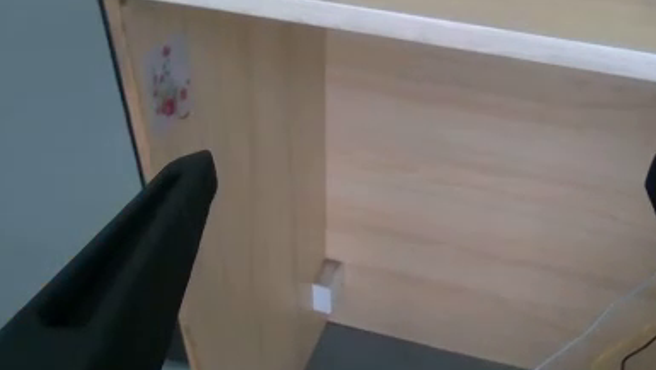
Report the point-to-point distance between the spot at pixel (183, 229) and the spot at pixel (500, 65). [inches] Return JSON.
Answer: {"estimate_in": 29.3}
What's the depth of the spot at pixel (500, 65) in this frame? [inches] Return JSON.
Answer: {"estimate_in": 30.7}
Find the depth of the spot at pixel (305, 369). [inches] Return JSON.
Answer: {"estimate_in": 45.7}
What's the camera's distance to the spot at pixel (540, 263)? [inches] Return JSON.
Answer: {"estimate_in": 37.6}
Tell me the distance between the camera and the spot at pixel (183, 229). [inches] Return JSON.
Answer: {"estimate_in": 4.5}
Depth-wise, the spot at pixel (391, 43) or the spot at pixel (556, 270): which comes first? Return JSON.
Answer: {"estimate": "spot at pixel (391, 43)"}
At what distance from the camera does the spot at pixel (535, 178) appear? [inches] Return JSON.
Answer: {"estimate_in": 33.9}
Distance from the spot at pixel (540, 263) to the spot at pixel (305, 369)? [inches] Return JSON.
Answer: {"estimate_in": 20.8}
